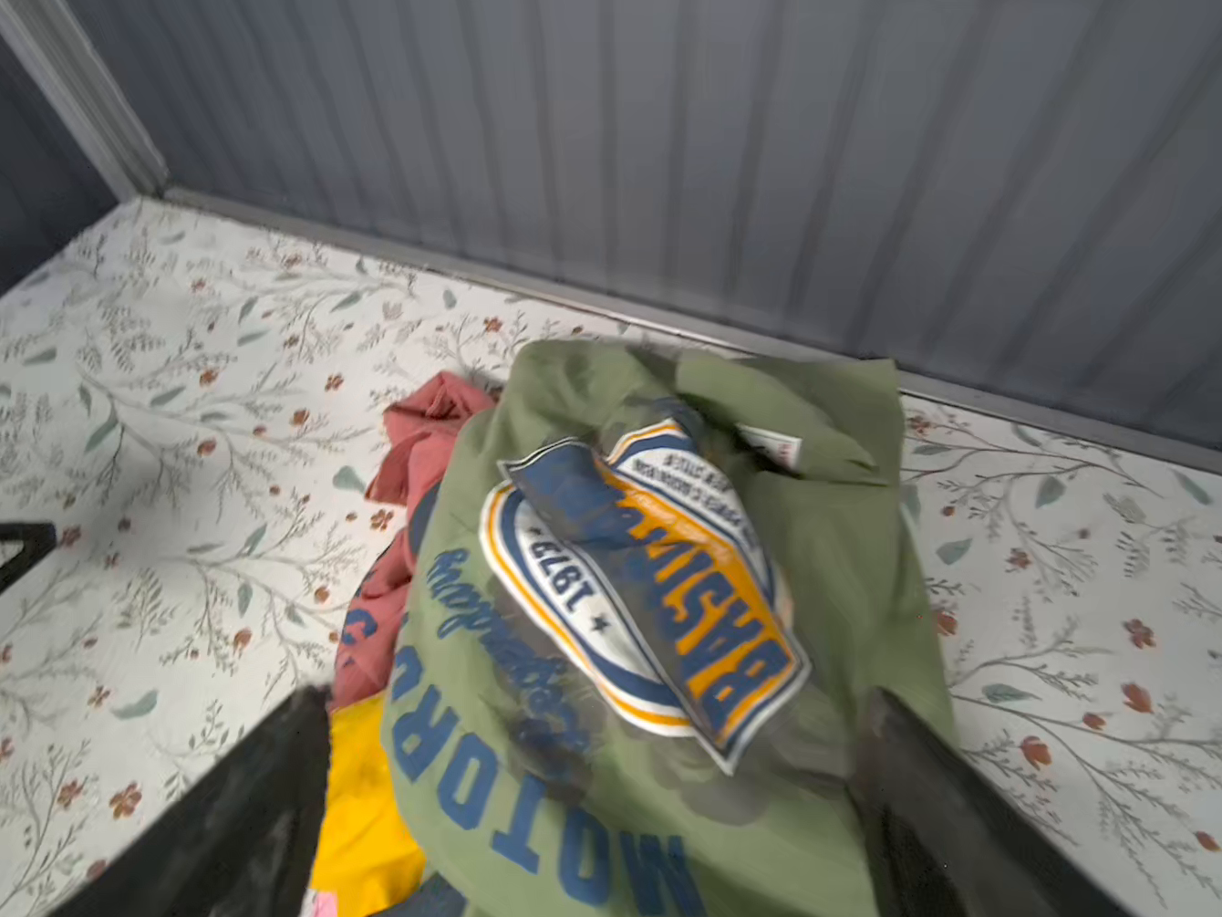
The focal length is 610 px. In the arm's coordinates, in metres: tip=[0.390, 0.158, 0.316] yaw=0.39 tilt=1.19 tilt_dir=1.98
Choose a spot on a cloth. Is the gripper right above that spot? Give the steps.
Cloth: at (620, 755)
Going straight down, the gripper lands at: (598, 845)
Error right in the picture ≈ 0.008 m
Error up in the picture ≈ 0.027 m
Picture right, in the arm's axes = (cos(yaw), sin(yaw)) = (cos(0.39), sin(0.39)) = (0.925, 0.380)
Picture up, in the arm's axes = (-sin(yaw), cos(yaw)) = (-0.380, 0.925)
Move = error right * picture right + error up * picture up = 0.008 * (0.925, 0.380) + 0.027 * (-0.380, 0.925) = (-0.003, 0.028) m
New position = tip + move = (0.390, 0.158) + (-0.003, 0.028) = (0.387, 0.186) m
Length of the move = sqrt((-0.003)^2 + 0.028^2) = 0.028 m
Lined up (within 0.02 m)? 0.028 >= 0.02, so no
